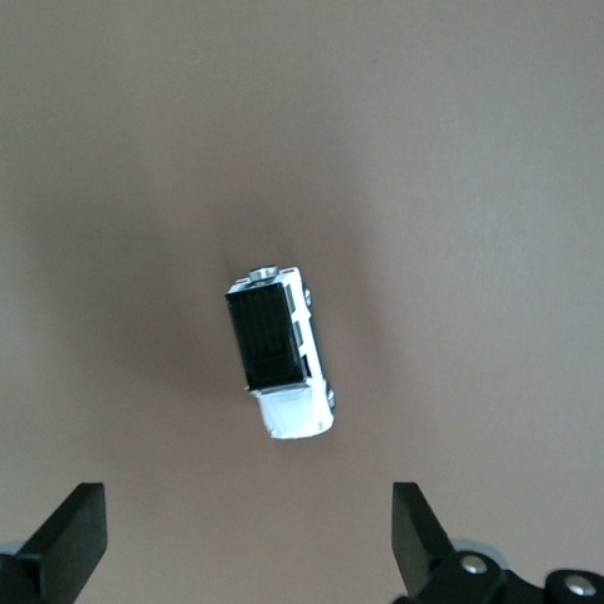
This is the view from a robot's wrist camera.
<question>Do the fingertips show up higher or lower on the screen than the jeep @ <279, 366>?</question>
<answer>lower</answer>
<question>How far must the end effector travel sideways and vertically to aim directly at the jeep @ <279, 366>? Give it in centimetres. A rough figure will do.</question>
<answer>1 centimetre right, then 1 centimetre up</answer>
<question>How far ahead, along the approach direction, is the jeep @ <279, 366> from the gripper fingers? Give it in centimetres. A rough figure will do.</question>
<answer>17 centimetres</answer>
